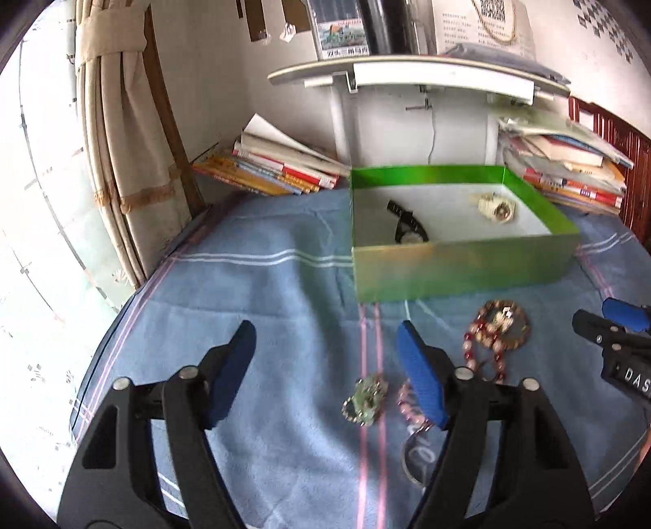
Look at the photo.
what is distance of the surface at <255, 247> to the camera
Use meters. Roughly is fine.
0.37 m
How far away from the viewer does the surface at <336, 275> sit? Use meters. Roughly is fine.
0.30 m
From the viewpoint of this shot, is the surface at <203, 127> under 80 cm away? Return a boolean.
True
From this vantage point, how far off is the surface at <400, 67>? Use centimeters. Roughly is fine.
21 cm
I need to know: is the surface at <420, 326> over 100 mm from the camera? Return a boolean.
True
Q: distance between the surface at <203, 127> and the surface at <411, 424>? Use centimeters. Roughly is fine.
64 cm
